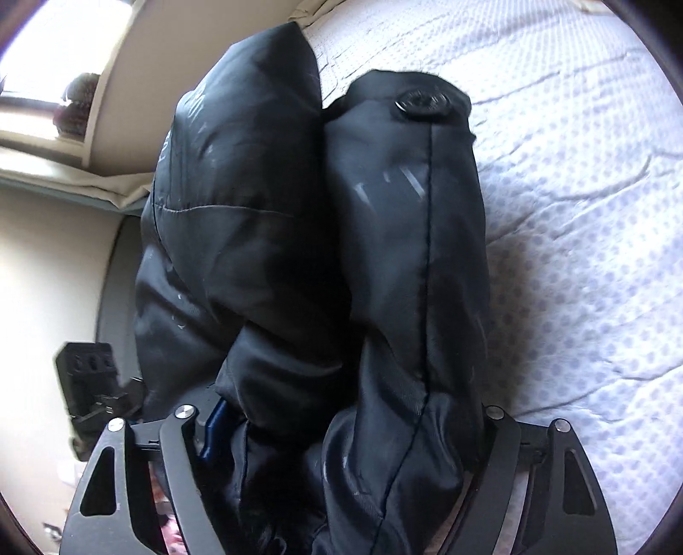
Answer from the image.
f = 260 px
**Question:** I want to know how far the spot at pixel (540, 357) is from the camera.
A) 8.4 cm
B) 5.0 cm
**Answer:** A

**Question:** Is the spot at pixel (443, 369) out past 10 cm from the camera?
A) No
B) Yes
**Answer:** A

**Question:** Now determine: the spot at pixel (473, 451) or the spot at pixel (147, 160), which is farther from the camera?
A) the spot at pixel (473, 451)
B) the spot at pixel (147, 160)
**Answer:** B

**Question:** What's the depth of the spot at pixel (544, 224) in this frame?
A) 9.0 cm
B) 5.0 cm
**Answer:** A

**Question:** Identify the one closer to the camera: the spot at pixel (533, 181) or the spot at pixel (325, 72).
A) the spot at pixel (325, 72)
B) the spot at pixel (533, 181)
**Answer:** B

